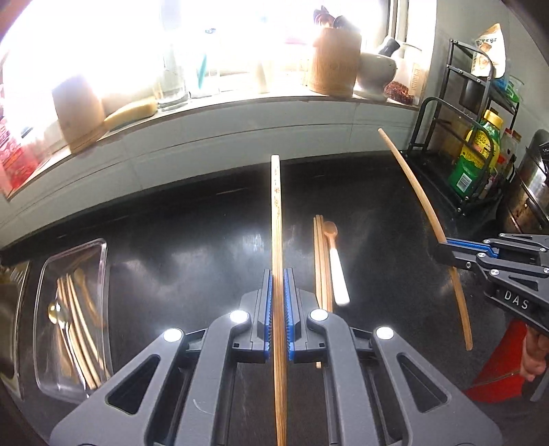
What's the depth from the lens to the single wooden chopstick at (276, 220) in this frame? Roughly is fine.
6 inches.

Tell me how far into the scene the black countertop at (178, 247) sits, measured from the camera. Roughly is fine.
12 inches.

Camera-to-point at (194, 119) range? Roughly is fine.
12 inches.

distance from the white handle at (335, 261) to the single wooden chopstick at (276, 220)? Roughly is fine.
7 inches.

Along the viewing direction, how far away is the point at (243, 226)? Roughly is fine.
14 inches.

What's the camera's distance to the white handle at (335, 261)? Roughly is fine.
12 inches.

